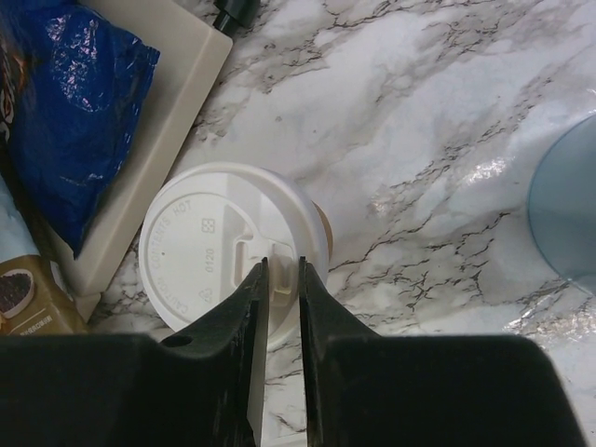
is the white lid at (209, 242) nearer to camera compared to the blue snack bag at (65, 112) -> Yes.
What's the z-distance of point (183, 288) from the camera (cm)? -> Close to 16.3cm.
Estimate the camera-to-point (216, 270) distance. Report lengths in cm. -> Point (216, 270) sits about 15.8cm away.
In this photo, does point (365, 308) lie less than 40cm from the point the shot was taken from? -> Yes.
